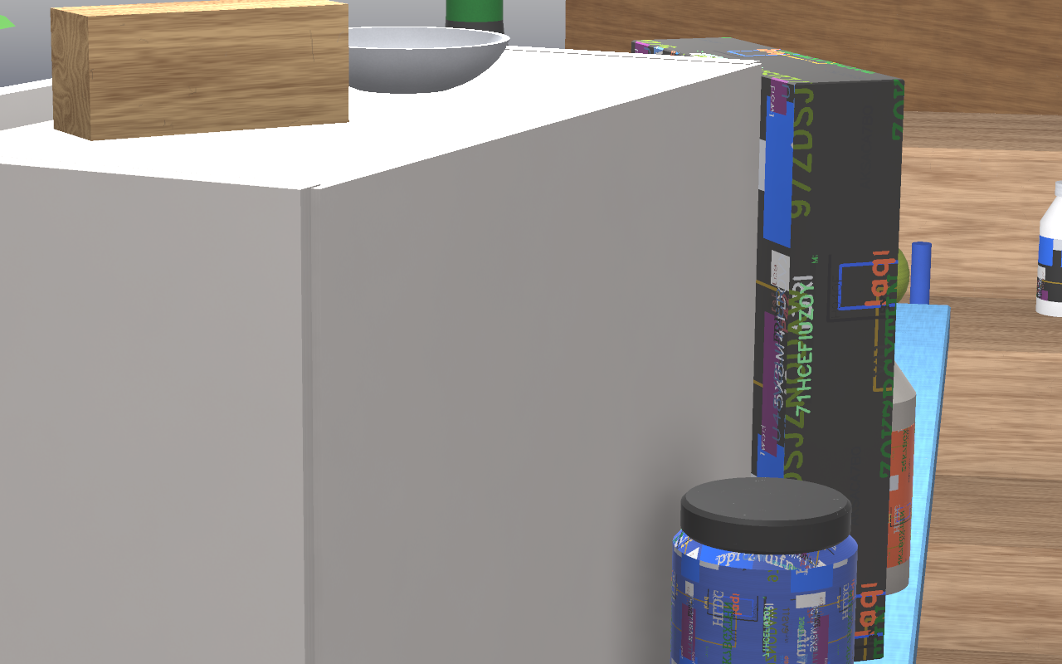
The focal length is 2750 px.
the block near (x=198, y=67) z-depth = 101.4 cm.
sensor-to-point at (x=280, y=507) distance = 91.7 cm.
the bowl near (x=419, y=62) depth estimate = 111.4 cm.
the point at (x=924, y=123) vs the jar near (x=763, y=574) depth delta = 161.1 cm.
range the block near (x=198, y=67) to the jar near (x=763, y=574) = 32.5 cm.
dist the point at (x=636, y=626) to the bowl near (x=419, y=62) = 26.2 cm.
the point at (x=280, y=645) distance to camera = 92.7 cm.
